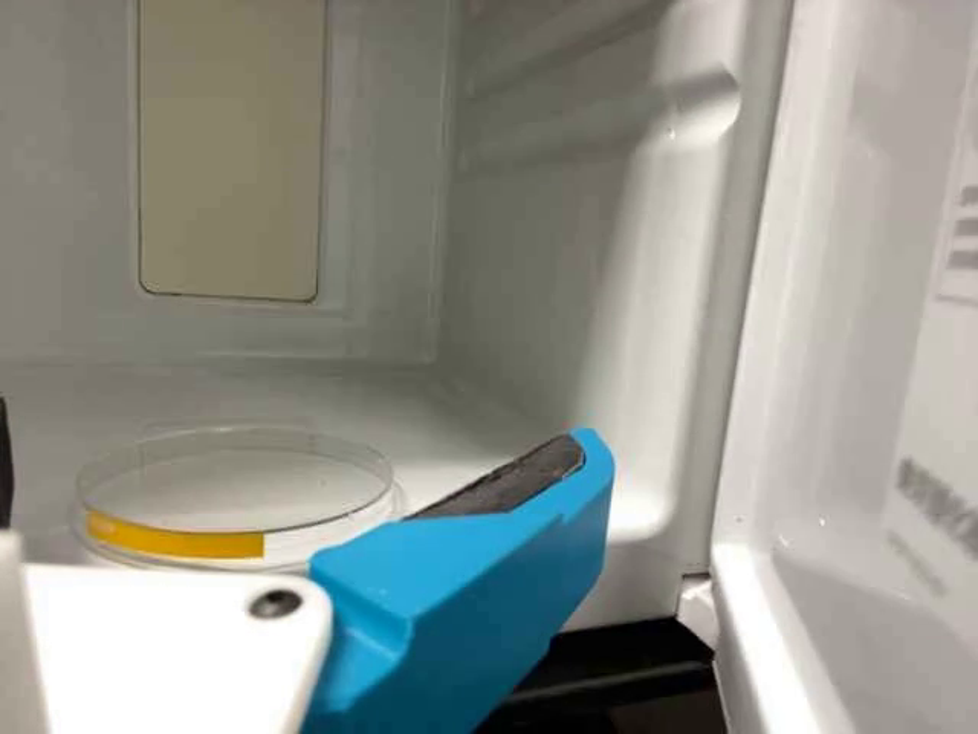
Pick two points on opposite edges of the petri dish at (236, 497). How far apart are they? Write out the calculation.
Real span ≈ 9.9 cm
Opposite edges: (78, 492), (400, 503)
Span in the image = sqrt((400 - 78)^2 + (503 - 492)^2) = 322 px
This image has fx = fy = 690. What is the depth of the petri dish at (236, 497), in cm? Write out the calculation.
Distance = focal length * real span / span in the image = 690 * 9.9 / 322 = 21.2 cm
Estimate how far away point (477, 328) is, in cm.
40.1
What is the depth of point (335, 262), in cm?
42.9
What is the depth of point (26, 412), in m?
0.297
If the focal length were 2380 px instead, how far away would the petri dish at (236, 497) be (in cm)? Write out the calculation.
Distance = focal length * real span / span in the image = 2380 * 9.9 / 322 = 73.2 cm
